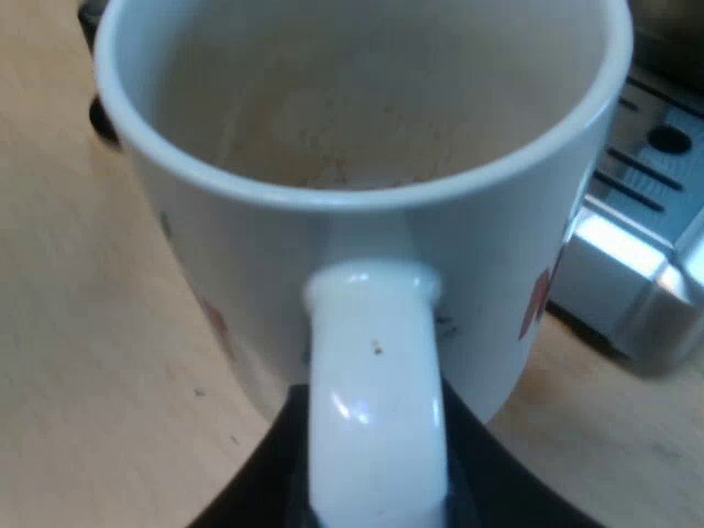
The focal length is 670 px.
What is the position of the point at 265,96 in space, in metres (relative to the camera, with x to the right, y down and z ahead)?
(-0.021, -0.040, 0.149)

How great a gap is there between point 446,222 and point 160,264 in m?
0.26

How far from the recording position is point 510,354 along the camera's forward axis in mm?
137

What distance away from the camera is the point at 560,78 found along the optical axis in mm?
123

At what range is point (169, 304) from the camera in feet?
1.01

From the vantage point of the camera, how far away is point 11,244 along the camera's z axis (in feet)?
1.07

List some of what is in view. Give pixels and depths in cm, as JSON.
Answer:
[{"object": "mug", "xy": [363, 143], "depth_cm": 16.7}]

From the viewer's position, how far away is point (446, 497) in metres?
0.08

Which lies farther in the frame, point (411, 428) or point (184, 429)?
point (184, 429)

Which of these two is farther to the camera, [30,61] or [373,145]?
[30,61]

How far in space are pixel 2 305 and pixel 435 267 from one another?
27.2 centimetres

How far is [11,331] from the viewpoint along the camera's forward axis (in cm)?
29.7

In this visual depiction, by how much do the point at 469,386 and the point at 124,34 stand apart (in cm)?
8.8

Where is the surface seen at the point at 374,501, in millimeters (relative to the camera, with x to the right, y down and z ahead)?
(1, 25, 75)

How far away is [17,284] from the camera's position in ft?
1.02

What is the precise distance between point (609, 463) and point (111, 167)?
11.02 inches

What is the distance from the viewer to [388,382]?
8.2cm

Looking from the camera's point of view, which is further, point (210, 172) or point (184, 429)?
point (184, 429)
